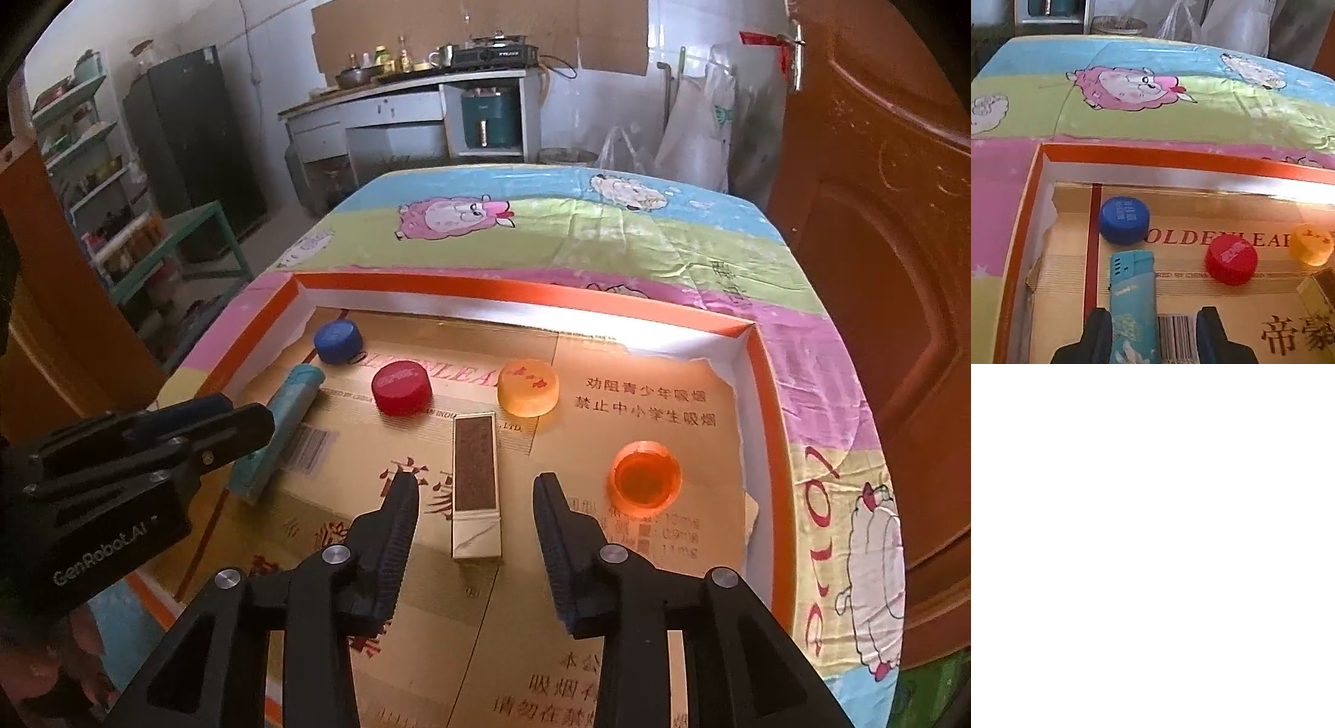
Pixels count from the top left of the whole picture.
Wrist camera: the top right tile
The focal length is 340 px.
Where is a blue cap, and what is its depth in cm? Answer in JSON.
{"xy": [1125, 220], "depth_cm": 19.0}
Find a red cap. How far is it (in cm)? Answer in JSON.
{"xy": [1232, 261], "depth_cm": 18.0}
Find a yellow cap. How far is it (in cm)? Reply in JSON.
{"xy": [1312, 244], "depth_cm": 20.0}
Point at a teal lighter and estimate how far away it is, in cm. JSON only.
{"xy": [1133, 337], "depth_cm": 14.4}
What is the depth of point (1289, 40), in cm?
127.2
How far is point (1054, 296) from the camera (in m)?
0.165
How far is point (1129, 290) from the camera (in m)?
0.158
